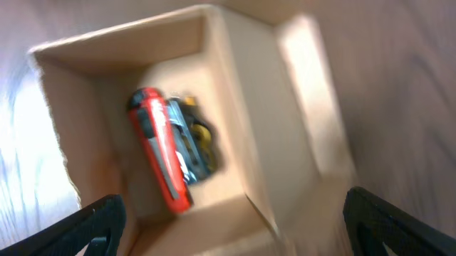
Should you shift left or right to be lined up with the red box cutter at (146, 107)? The red box cutter at (146, 107)? left.
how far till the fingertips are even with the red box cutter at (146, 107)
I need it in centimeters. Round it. Estimated 16 centimeters.
